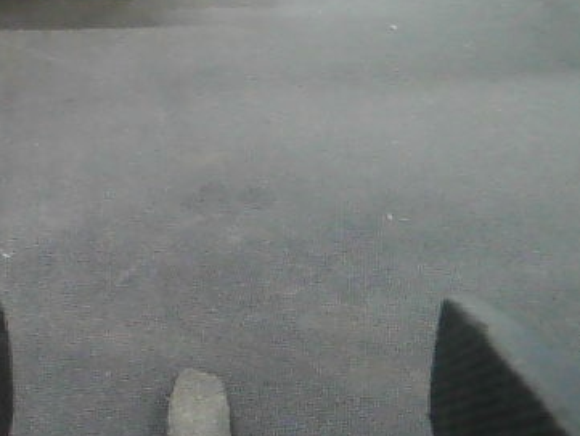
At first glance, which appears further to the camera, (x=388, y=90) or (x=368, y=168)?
(x=388, y=90)

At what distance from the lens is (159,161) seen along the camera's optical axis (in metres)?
0.641

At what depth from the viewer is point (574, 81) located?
2.747ft

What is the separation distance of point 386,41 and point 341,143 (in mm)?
262

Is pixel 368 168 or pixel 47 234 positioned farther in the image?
pixel 368 168

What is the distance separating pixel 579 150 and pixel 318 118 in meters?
0.225

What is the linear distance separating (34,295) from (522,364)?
1.422ft

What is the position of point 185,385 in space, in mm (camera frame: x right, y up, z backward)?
(-55, -88, -425)

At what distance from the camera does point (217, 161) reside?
0.648 metres

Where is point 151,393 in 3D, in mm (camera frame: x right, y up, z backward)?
(-75, -94, -435)

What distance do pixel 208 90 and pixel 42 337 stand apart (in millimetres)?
359

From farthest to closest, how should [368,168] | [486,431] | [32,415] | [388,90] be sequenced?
[388,90] → [368,168] → [32,415] → [486,431]

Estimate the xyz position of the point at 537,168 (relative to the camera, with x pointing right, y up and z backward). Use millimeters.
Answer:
(203, 42, -676)

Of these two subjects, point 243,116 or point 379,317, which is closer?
point 379,317

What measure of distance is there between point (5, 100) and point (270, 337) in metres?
0.386

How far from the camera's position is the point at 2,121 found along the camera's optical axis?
679mm

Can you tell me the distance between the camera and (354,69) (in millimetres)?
825

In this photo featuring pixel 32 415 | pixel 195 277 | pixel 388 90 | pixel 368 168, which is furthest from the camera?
pixel 388 90

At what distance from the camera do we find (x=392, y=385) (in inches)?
18.02

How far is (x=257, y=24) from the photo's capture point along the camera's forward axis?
92.0 centimetres

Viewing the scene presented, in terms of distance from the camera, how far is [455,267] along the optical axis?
55.3 cm

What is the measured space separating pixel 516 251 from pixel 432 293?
84 mm

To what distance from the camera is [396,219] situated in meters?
0.595
